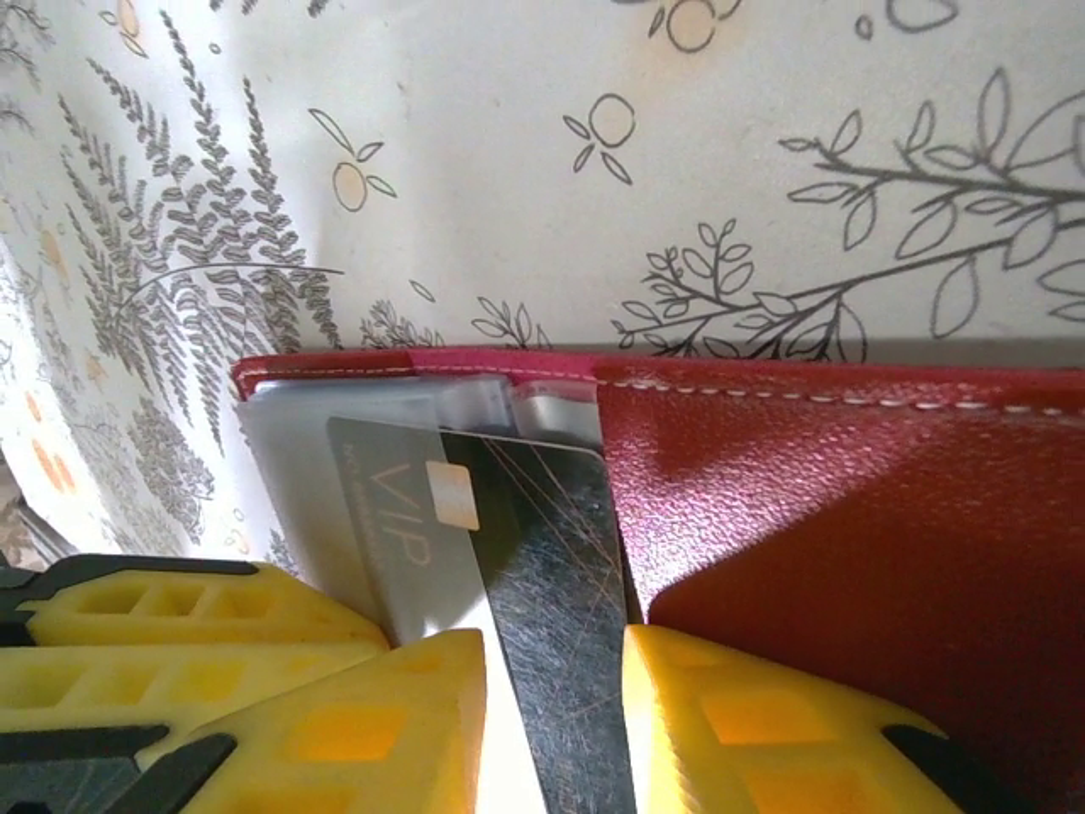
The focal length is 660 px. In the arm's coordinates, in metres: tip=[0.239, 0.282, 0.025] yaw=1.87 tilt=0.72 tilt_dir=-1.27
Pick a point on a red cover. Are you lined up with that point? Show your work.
Red cover: at (865, 526)
Going straight down, the gripper lands at: (581, 636)
Offset right in the picture ~ 0.033 m
Offset up in the picture ~ 0.032 m
Picture right, in the arm's axes = (cos(yaw), sin(yaw)) = (cos(1.87), sin(1.87)) = (-0.295, 0.956)
Picture up, in the arm's axes = (-sin(yaw), cos(yaw)) = (-0.956, -0.295)
Move = offset right * picture right + offset up * picture up = 0.033 * (-0.295, 0.956) + 0.032 * (-0.956, -0.295) = (-0.040, 0.022) m
New position = tip + move = (0.239, 0.282) + (-0.040, 0.022) = (0.199, 0.304) m
Distance to move = sqrt((-0.040)**2 + 0.022**2) = 0.046 m
Lined up (within 0.02 m)? 0.046 >= 0.02, so no
